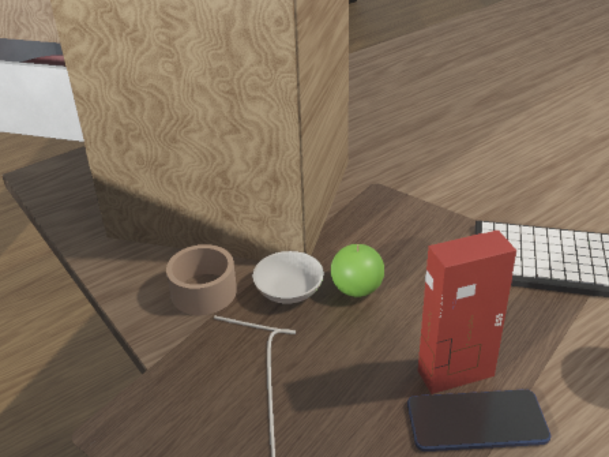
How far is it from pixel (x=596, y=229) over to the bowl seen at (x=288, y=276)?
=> 0.476 m
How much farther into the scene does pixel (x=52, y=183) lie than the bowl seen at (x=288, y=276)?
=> 0.219 m
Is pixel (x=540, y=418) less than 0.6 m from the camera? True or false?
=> False
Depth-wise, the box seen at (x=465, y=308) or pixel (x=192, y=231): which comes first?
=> The box seen at (x=465, y=308)
